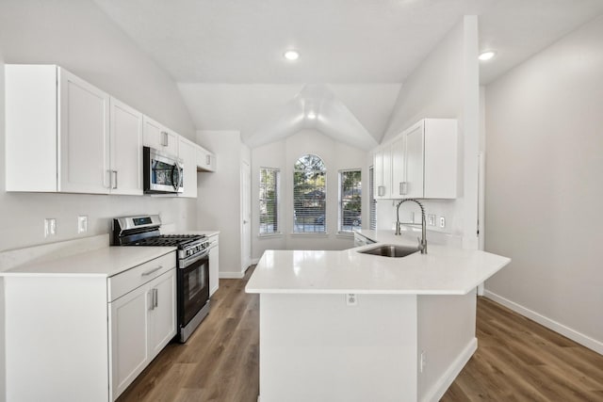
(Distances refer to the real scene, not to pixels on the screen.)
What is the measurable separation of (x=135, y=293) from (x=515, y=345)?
3.29 metres

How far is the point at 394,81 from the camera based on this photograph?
154 inches

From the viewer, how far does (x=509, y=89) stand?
11.4 feet

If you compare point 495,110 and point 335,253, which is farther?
point 495,110

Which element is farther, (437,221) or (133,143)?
(437,221)

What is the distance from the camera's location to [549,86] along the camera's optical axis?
2.93 m

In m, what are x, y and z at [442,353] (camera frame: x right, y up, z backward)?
(1.00, -1.08, -1.97)

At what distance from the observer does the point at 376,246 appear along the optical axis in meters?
2.70

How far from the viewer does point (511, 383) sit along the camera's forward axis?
2053 mm

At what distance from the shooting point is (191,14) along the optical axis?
2.46m

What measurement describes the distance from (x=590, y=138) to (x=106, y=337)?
417 centimetres

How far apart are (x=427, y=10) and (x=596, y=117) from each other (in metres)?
1.81

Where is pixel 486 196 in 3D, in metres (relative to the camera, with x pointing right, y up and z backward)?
(2.57, 0.07, -3.85)

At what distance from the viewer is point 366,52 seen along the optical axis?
3.13 m

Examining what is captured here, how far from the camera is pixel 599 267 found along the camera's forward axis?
2.47m

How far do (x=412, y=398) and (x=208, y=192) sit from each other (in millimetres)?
4176

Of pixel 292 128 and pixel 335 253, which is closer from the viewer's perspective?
pixel 335 253

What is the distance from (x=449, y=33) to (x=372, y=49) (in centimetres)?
76

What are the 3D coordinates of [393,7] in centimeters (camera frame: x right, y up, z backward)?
(78, 164, -235)

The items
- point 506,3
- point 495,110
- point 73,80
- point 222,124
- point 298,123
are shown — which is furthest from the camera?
point 298,123

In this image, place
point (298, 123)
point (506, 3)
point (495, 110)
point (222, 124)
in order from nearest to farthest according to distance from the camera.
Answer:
point (506, 3) → point (495, 110) → point (222, 124) → point (298, 123)

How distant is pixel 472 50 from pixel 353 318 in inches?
96.2

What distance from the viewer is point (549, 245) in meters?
2.96
